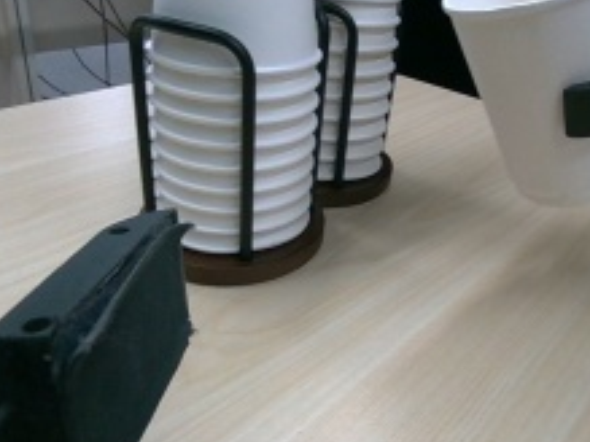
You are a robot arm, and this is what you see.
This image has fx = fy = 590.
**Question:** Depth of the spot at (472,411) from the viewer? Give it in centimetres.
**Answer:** roughly 24 cm

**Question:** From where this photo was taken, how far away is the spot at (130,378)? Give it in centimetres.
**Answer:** roughly 8 cm

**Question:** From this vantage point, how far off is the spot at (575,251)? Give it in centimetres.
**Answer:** roughly 35 cm

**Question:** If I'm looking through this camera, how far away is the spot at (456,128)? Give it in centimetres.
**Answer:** roughly 52 cm

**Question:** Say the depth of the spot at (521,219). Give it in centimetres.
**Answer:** roughly 38 cm

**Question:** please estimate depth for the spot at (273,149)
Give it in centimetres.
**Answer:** roughly 29 cm

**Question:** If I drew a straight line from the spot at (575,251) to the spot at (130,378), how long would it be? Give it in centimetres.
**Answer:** roughly 33 cm

